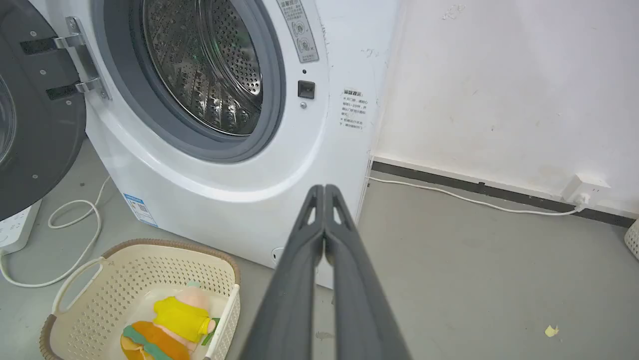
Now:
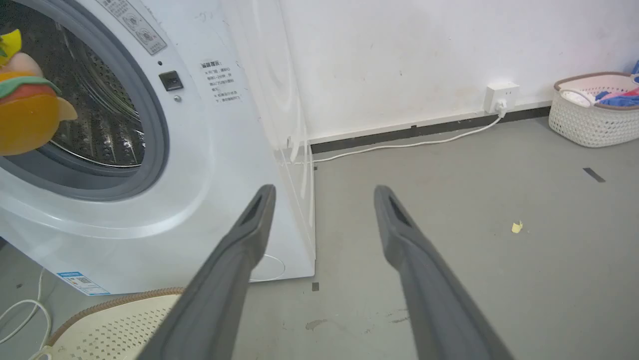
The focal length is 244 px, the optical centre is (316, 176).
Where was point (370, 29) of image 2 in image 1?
[482, 76]
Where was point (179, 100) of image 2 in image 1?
[304, 107]
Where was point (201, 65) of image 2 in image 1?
[344, 90]
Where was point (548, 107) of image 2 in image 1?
[632, 219]
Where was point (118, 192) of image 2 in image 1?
[209, 155]
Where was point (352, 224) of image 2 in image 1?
[387, 255]
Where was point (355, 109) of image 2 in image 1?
[430, 145]
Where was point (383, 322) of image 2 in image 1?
out of view
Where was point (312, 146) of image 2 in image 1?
[374, 162]
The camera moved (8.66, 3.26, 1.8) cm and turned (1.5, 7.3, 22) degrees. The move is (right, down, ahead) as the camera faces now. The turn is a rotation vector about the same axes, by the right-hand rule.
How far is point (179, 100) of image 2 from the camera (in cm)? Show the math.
Same point in image 1: (304, 107)
Lens distortion: small
Corrected for the turn = (304, 107) rotated by (-1.5, -7.3, -22) degrees = (249, 128)
Parallax in x = 249 − 179 = 70 px
Pixels from centre = 249 − 316 = -67 px
Depth = (focal length × move right − pixels from centre × move ahead) / parallax = (244 × 8.66 − (-67) × 1.8) / 70 = (2113.04 − (-120.6)) / 70 = 2233.64 / 70 = 31.9 cm
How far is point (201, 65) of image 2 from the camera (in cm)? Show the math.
Same point in image 1: (344, 90)
Lens distortion: small
Corrected for the turn = (344, 90) rotated by (-1.5, -7.3, -22) degrees = (281, 99)
Parallax in x = 281 − 201 = 80 px
Pixels from centre = 281 − 316 = -35 px
Depth = (focal length × move right − pixels from centre × move ahead) / parallax = (244 × 8.66 − (-35) × 1.8) / 80 = (2113.04 − (-63)) / 80 = 2176.04 / 80 = 27.2 cm
